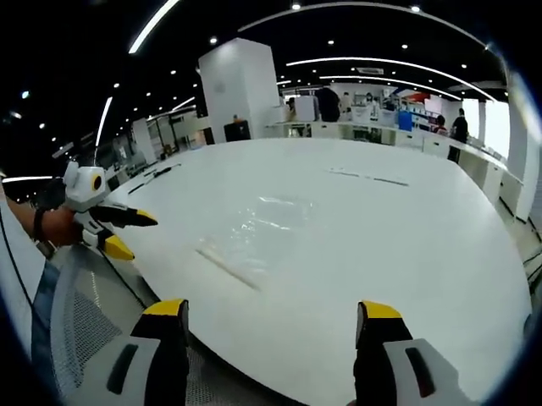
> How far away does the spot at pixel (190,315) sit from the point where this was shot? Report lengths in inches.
It's 8.5 inches away.
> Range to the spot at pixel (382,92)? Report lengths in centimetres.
It's 374.1 centimetres away.
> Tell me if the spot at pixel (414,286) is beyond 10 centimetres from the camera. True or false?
True.
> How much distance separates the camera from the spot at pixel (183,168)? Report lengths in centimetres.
95.9 centimetres.
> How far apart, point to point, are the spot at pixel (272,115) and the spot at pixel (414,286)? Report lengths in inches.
Just about 101.8 inches.
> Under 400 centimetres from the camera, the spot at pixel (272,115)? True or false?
True.
